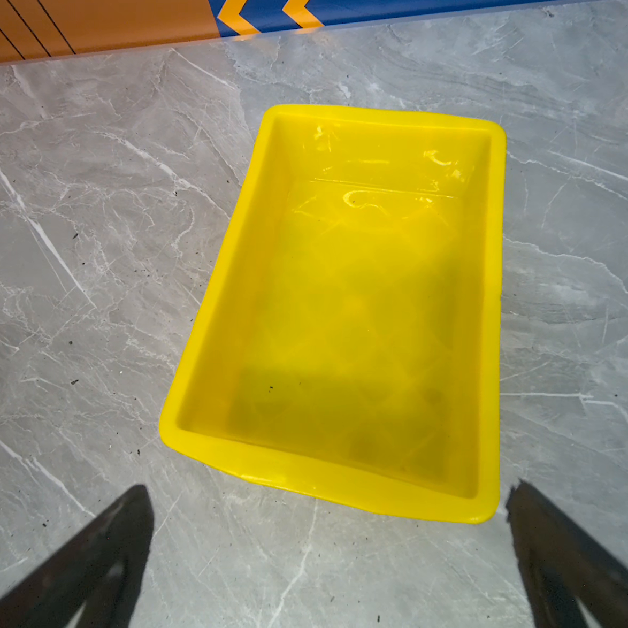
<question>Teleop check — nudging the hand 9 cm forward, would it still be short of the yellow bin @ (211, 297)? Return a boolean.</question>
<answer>true</answer>
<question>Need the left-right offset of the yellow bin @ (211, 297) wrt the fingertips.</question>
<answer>To line the gripper up with the yellow bin @ (211, 297), it needs to move 7.8 cm to the left.</answer>
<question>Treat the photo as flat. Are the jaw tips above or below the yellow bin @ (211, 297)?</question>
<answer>The jaw tips appear below the yellow bin @ (211, 297) in the photo.</answer>
